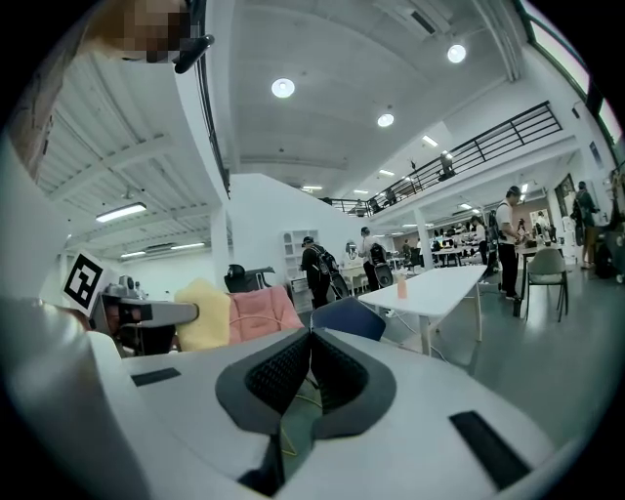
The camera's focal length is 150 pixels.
[INFO] measured depth of the spot at pixel (398, 205): 5.13 m.
[INFO] closer to viewer the spot at pixel (212, 227) vs the spot at pixel (418, 159): The spot at pixel (212, 227).
[INFO] estimated depth of the spot at pixel (384, 172): 6.43 m.
[INFO] nearest to cam (the spot at pixel (290, 269)|the spot at pixel (354, 176)): The spot at pixel (290, 269).
[INFO] line length the spot at pixel (388, 219) to the spot at pixel (384, 172): 2.75 m.
[INFO] the spot at pixel (398, 205) / the spot at pixel (354, 176) distance: 3.07 m.
